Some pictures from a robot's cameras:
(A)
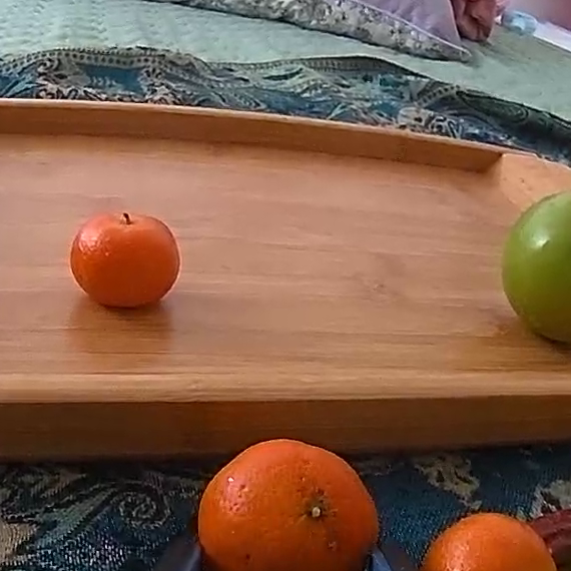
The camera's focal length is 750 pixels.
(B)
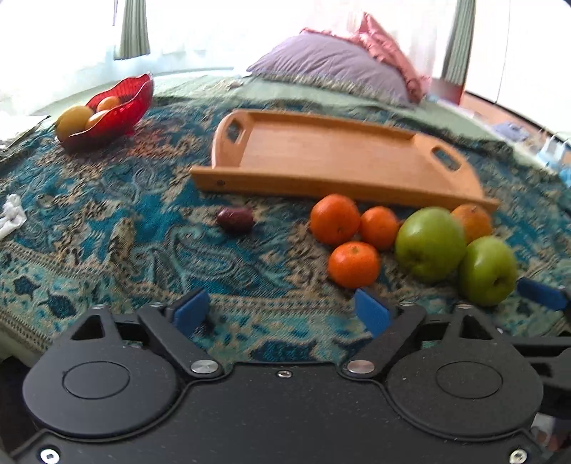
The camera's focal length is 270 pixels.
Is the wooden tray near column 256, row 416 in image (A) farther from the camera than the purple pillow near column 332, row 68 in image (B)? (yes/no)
No
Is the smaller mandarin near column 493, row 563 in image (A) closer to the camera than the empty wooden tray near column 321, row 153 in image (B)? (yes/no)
Yes
